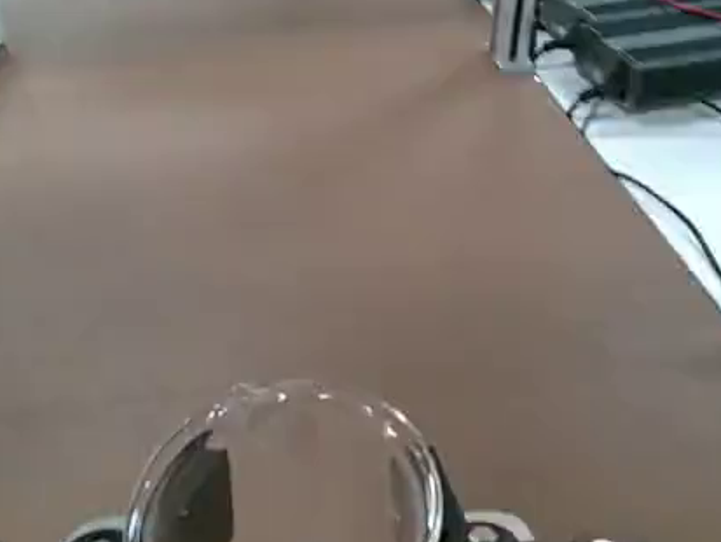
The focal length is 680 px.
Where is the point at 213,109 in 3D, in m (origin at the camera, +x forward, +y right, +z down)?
(0.728, -0.160, -0.177)

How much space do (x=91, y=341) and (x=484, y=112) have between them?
45.4 centimetres

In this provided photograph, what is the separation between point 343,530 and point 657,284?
0.388 metres

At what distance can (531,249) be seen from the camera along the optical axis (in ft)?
1.807

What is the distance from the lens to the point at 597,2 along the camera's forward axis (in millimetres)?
801

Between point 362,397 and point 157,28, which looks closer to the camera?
point 362,397

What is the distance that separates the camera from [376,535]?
21.2 cm

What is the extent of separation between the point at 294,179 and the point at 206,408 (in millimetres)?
260

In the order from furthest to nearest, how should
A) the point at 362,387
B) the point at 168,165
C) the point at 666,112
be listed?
the point at 666,112 > the point at 168,165 > the point at 362,387

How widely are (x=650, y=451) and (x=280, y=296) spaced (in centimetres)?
27.1

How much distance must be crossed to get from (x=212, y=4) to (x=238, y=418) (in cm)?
90.1

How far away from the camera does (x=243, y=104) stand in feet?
2.419

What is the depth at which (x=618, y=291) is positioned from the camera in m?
0.513

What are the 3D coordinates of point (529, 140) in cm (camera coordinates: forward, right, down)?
(67.4, 17.0, -13.1)

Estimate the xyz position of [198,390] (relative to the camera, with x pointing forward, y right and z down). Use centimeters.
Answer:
(45.0, -10.7, 7.8)

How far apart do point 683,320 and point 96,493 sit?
1.336 ft

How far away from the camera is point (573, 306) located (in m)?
0.502

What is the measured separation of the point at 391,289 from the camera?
0.518 metres

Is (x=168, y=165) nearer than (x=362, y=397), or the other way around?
(x=362, y=397)

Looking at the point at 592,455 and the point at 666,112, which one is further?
the point at 666,112

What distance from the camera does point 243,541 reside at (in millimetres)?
212

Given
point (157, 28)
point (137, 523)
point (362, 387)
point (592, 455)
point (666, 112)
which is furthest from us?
point (157, 28)

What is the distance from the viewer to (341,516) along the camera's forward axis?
0.692ft
